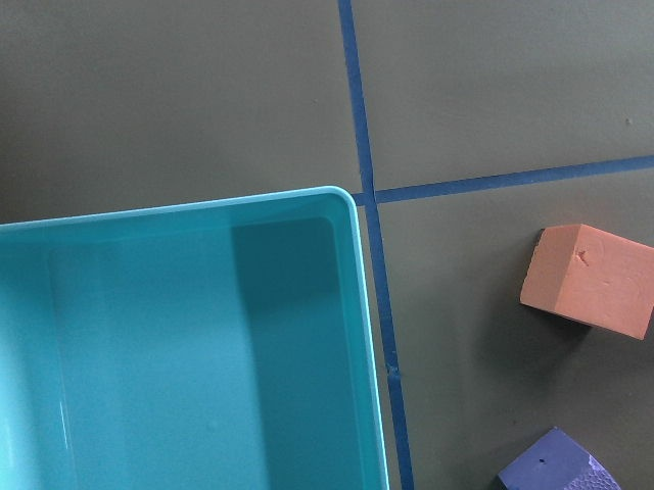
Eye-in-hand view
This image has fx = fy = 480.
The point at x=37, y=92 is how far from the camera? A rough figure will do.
Around 14 in.
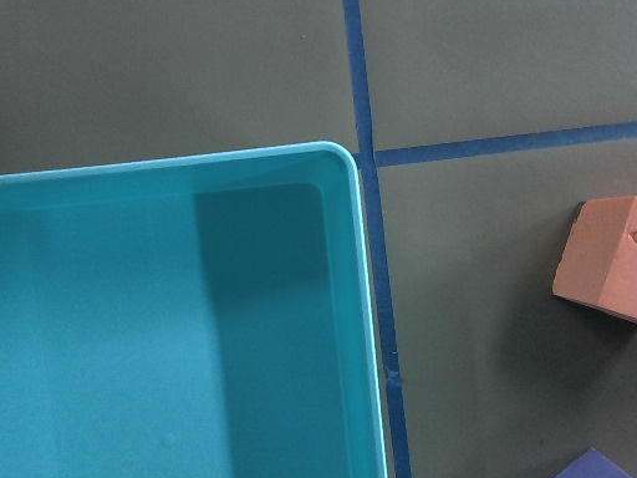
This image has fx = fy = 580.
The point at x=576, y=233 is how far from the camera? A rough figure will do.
Around 14 in.
